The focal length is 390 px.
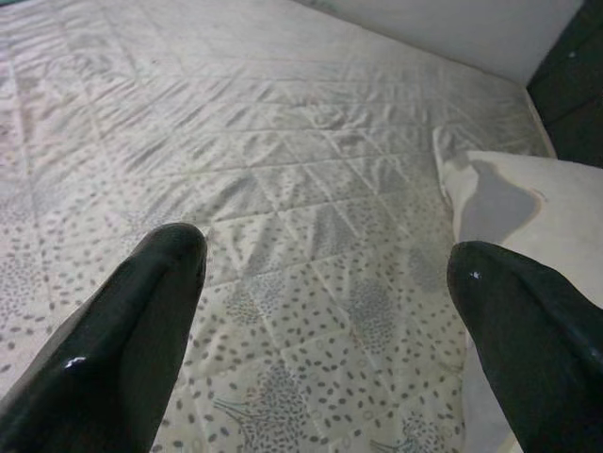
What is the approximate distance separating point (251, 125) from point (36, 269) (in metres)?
0.41

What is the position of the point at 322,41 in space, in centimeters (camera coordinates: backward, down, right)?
(-106.7, -52.0, 3.7)

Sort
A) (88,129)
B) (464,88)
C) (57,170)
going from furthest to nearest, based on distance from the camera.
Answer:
(464,88) → (88,129) → (57,170)

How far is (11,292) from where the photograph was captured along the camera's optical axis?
1.224 feet

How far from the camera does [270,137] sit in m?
0.68

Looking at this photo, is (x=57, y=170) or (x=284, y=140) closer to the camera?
(x=57, y=170)

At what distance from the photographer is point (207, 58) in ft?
2.68

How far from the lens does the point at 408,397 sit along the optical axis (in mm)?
415

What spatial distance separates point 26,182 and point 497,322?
554 millimetres

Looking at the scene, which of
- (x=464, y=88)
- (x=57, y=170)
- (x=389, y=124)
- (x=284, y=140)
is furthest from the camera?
(x=464, y=88)

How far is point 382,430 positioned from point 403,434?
24 millimetres

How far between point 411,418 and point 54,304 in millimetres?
380

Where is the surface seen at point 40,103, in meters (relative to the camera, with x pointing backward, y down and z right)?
(-0.578, -0.189, -0.411)

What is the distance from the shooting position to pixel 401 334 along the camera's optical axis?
469 mm

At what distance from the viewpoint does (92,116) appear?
0.59 m

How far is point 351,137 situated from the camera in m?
0.75

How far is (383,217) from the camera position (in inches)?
24.04

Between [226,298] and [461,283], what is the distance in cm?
36.6

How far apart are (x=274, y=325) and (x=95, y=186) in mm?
296

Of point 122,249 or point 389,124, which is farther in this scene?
point 389,124

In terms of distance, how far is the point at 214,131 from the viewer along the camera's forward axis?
641mm

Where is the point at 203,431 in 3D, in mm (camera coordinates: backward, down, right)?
(-334, 179, -93)

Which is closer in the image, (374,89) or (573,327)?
(573,327)
